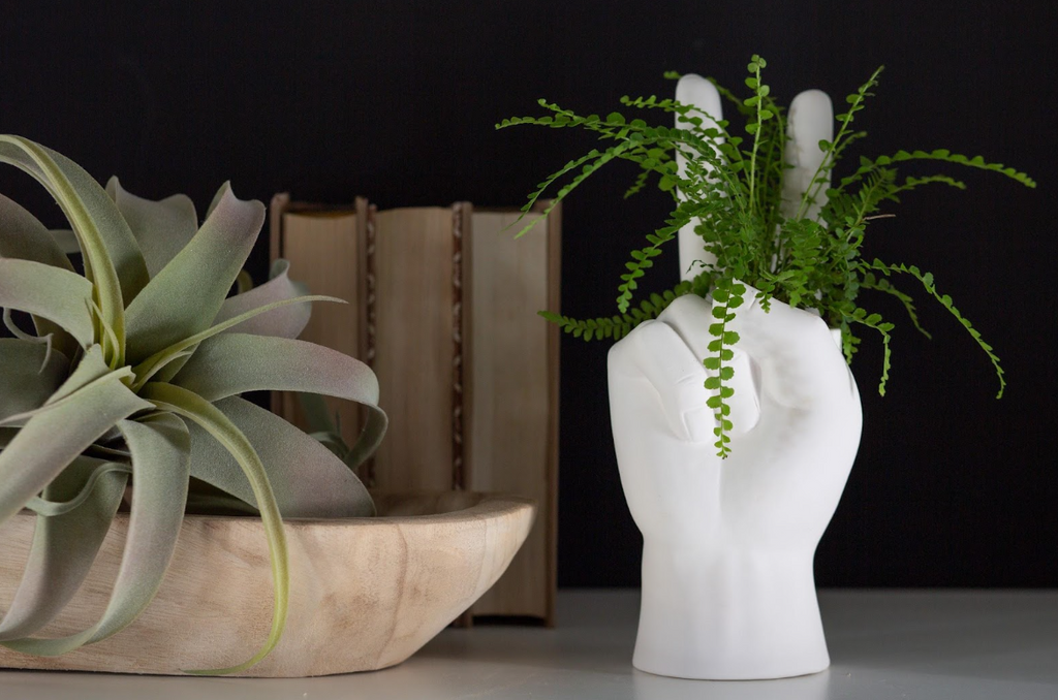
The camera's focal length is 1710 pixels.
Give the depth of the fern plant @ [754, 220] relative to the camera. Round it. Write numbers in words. Seventy-nine centimetres
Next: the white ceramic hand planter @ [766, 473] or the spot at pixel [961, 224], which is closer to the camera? The white ceramic hand planter @ [766, 473]
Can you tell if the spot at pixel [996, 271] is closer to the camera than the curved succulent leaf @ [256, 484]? No
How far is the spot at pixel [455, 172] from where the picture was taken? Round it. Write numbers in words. Ninety-eight centimetres
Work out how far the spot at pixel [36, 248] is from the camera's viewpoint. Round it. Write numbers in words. Seventy-seven centimetres
